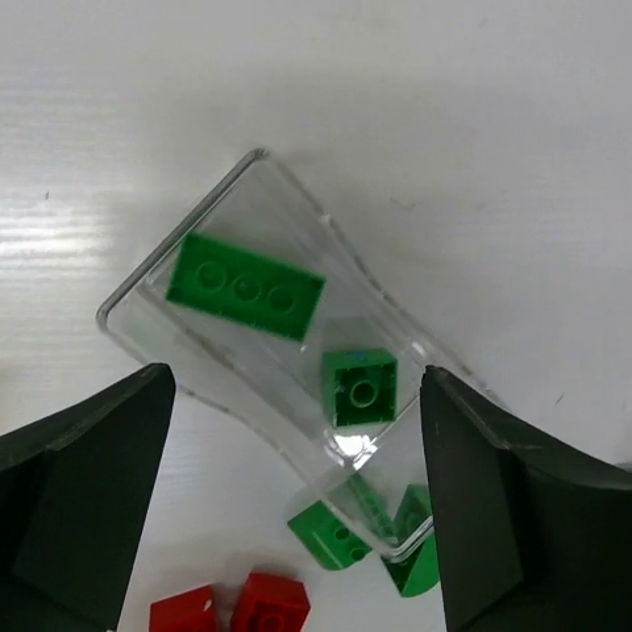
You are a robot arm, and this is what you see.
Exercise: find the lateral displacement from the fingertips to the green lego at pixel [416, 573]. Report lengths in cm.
Right: 6.3cm.
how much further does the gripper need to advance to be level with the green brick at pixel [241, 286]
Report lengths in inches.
2.8in.
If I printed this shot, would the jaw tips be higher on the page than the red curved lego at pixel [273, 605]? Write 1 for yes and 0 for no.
1.
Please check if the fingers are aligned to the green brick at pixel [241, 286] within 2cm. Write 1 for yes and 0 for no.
0
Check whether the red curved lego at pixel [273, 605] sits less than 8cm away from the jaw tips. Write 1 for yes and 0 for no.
0
